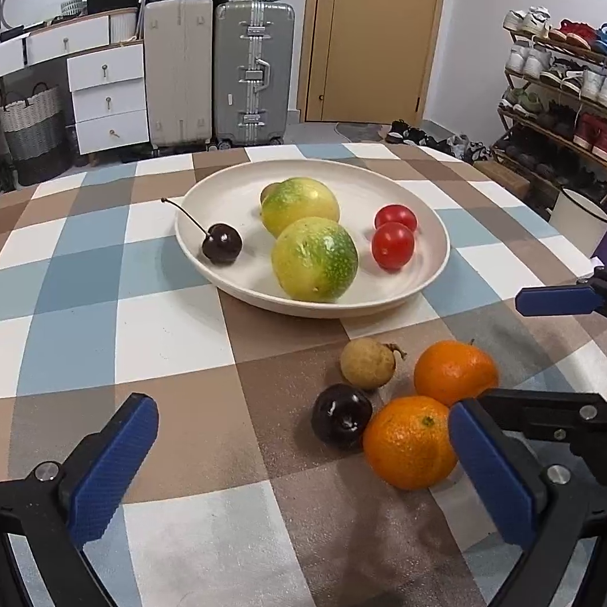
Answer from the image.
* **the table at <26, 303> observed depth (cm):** 22.0
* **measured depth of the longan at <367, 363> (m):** 0.183
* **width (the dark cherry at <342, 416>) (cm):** 2.8
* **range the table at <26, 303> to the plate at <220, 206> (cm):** 19.7
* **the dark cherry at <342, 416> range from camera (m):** 0.159
